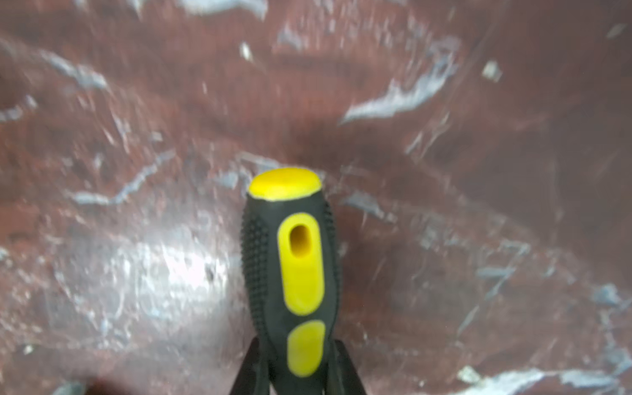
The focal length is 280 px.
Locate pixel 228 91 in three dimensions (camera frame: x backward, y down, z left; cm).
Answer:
(-8.6, -3.1, 2.7)

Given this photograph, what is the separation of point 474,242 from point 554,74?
54mm

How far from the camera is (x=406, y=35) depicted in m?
0.09

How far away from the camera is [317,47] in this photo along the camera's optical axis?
3.37 inches

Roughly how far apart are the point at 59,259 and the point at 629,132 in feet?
0.63

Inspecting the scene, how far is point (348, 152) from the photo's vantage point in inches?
3.64

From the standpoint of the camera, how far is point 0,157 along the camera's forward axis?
0.09 m

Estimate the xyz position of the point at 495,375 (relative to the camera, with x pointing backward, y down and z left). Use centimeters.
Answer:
(-11.2, 6.2, -6.7)

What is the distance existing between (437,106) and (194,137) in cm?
7.7

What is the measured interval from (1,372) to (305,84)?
0.15m

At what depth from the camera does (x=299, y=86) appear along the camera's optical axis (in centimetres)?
8.7

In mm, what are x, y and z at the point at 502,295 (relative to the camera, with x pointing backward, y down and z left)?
(-106, 32, -66)

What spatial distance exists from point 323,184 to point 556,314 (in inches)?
3.78

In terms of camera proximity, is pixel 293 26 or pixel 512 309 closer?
pixel 293 26

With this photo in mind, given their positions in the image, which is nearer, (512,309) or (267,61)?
(267,61)

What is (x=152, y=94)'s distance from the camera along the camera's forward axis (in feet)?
0.28

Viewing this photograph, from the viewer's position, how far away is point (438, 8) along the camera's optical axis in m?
0.09

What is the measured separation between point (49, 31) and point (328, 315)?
11.1 centimetres

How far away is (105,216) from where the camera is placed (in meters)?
0.09

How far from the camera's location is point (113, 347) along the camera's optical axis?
3.99 inches

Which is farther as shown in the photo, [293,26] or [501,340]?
[501,340]
